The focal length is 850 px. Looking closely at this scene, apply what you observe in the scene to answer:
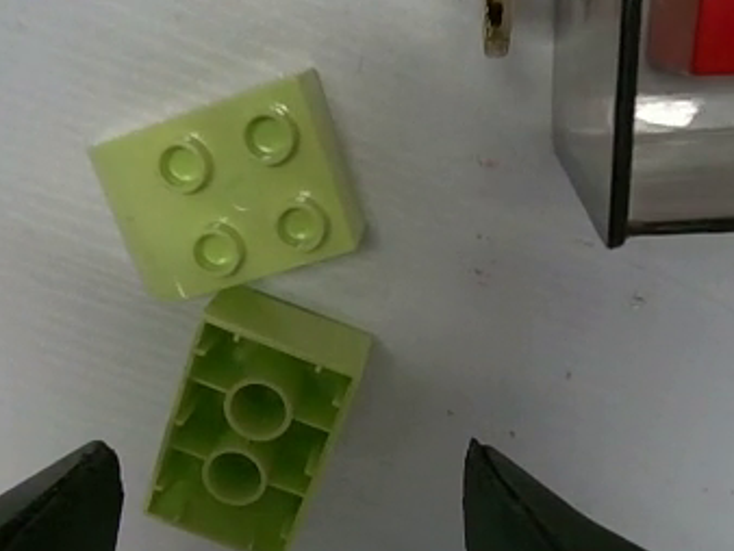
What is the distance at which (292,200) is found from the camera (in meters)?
0.148

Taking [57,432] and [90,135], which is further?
[57,432]

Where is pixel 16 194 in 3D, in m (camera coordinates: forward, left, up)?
(0.176, 0.073, 0.017)

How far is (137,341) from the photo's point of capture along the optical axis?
18.3 centimetres

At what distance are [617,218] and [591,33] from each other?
3.3cm

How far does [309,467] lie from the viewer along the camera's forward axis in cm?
16.3

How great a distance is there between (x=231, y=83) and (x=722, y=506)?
13.4cm

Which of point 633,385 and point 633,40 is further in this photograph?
point 633,385

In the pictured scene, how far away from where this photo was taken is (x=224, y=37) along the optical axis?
16.3cm

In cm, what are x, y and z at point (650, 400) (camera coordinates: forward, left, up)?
(17.5, -5.8, -2.6)

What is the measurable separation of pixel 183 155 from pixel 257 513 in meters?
0.073

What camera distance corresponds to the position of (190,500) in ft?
0.557

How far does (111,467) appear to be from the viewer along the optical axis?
0.467 feet

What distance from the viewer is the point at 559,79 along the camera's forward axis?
15.4 cm

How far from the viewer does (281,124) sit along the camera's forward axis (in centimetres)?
14.7

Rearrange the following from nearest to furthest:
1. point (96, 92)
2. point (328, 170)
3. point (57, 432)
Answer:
point (328, 170)
point (96, 92)
point (57, 432)

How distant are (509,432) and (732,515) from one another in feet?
0.169

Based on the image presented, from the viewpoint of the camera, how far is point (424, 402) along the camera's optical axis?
0.591 ft

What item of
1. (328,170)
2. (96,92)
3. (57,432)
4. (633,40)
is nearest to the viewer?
(633,40)

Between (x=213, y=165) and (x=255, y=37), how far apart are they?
0.092 ft

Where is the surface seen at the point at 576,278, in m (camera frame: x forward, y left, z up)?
(0.170, -0.041, -0.001)

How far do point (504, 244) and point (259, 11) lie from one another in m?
0.063

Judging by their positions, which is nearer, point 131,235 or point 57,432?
point 131,235
